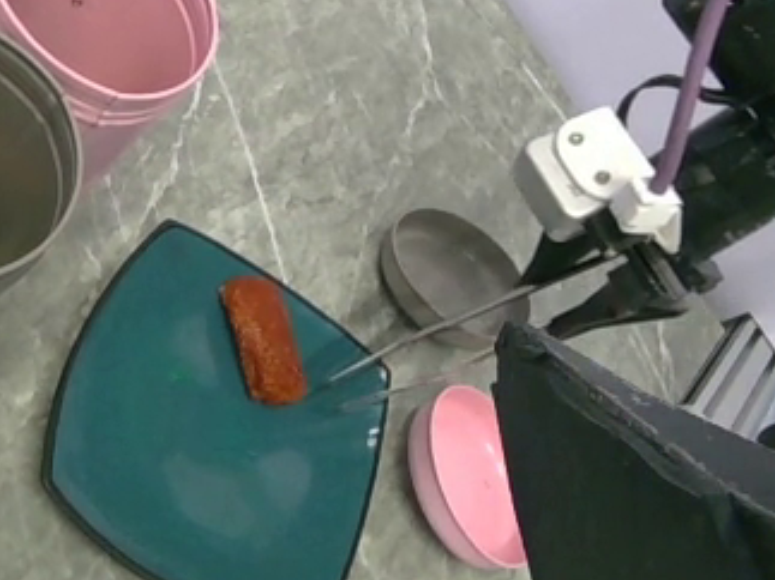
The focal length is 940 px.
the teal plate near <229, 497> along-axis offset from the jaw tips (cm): 11.8
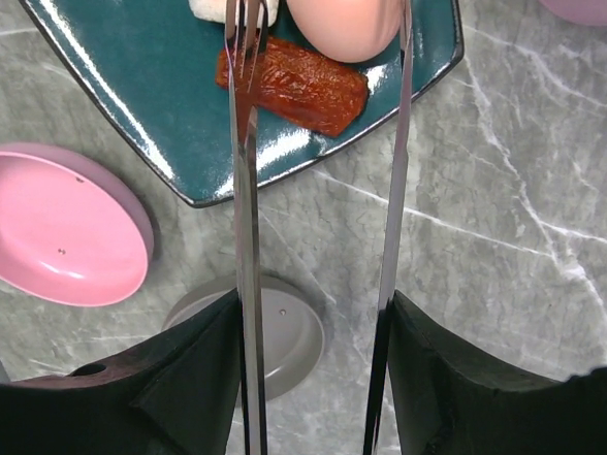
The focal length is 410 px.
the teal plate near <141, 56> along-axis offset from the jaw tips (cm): 12.2
